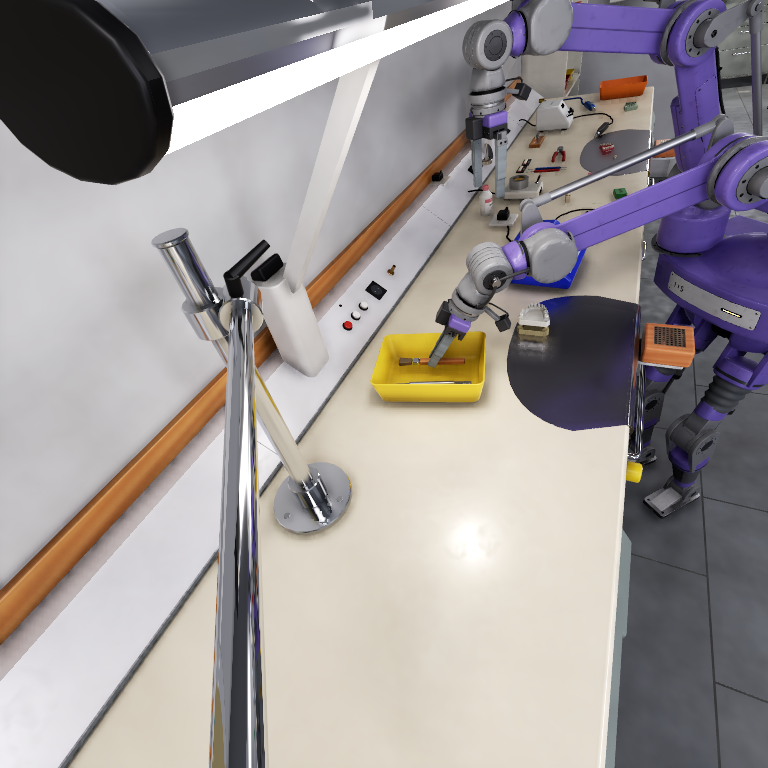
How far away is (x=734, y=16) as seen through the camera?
2.429 feet

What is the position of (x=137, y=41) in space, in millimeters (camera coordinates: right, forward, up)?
(-87, 147, 122)

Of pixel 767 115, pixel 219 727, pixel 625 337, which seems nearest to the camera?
pixel 219 727

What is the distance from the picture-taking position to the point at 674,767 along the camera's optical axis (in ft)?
3.36

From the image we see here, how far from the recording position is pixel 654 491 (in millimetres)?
1539

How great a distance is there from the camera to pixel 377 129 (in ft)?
4.06

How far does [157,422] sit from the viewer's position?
0.75 m

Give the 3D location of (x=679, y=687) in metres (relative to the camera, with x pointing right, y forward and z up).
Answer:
(0.807, 1.130, -0.829)

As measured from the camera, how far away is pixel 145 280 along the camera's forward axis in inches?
26.91

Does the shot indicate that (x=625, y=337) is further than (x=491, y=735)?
Yes

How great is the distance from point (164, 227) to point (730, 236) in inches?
52.92

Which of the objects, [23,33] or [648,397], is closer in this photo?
[23,33]

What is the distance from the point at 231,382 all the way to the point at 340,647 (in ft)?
1.39

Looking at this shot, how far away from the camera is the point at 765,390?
1.77 meters

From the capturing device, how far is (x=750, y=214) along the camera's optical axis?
280.8cm

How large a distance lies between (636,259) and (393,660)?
1121 mm

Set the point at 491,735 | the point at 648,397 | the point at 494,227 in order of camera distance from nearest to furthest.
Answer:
the point at 491,735
the point at 648,397
the point at 494,227

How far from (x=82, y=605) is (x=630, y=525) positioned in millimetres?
1581

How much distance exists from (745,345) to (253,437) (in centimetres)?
125.3

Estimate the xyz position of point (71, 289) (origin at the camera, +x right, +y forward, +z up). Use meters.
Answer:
(-0.445, 0.590, 0.135)

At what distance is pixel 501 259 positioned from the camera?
697mm

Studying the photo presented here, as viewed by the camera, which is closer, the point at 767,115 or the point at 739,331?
the point at 739,331

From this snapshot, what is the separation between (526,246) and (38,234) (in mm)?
714
